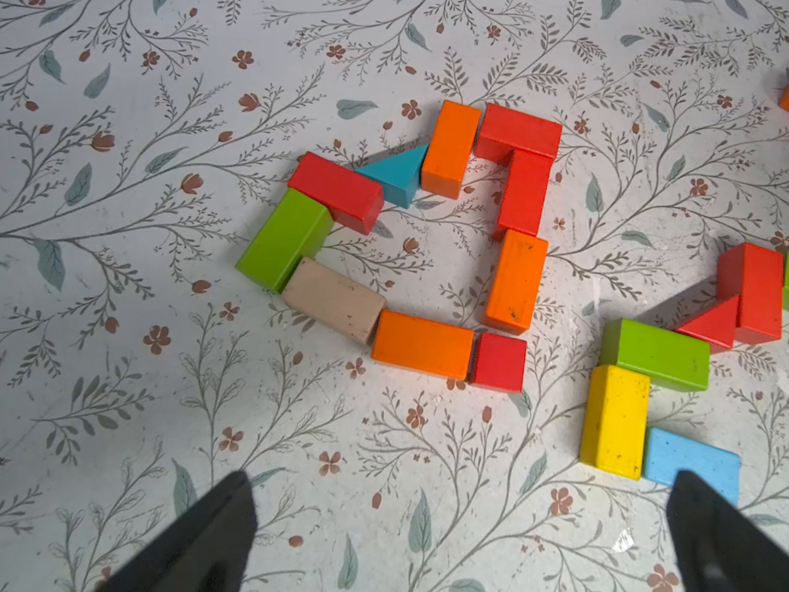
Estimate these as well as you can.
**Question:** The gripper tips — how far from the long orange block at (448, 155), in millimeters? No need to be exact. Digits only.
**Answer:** 237

